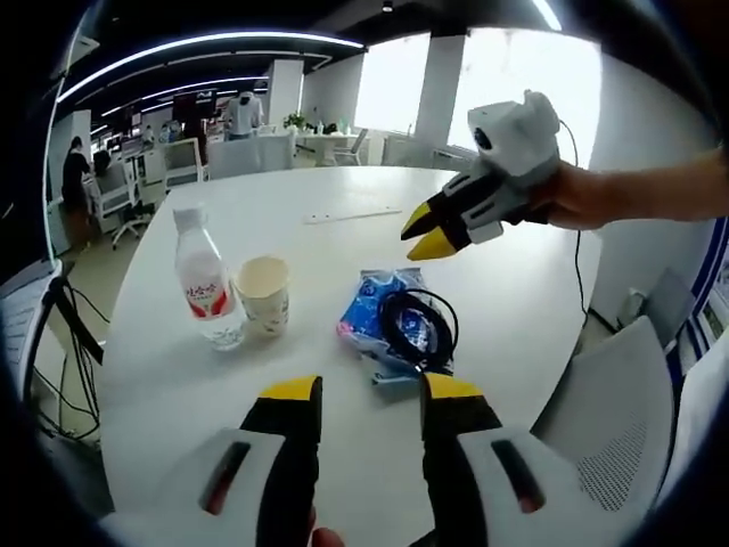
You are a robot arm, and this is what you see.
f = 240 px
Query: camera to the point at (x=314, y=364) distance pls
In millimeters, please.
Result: Approximately 253 mm.
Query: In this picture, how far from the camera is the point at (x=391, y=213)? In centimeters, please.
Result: 65.7 cm, roughly.
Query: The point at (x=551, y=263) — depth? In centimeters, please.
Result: Around 57.0 cm.
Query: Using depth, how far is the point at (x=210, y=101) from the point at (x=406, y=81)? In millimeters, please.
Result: approx 2914 mm
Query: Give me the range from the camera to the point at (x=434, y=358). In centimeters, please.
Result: The depth is 24.3 cm.
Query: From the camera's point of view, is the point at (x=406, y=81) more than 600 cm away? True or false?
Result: False.
